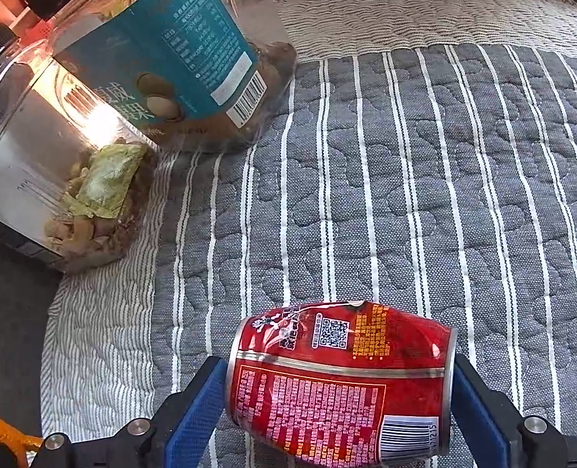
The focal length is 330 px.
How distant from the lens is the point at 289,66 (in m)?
0.200

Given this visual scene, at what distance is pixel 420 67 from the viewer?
0.574 feet

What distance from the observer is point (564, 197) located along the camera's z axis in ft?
0.414

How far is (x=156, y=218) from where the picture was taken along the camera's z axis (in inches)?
7.85

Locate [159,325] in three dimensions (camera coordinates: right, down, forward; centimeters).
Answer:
(-7.5, 5.0, 17.1)

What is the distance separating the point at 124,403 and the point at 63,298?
4.01 inches

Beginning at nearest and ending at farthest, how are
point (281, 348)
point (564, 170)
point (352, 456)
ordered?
point (352, 456) → point (281, 348) → point (564, 170)

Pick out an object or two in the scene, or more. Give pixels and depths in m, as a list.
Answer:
- striped quilt (521, 198): 0.134 m
- dented red drink can (340, 389): 0.091 m

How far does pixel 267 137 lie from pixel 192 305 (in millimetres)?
104

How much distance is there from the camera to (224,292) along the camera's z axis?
0.165m

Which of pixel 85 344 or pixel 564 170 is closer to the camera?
pixel 564 170

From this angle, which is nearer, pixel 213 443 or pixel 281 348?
pixel 281 348

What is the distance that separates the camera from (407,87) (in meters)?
0.172

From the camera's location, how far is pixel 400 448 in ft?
0.262

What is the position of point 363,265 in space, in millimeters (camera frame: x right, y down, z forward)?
(34, 14, 147)

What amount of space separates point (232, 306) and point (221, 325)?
0.037 feet

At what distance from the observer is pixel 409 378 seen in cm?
8.6

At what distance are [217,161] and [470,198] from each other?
0.143m
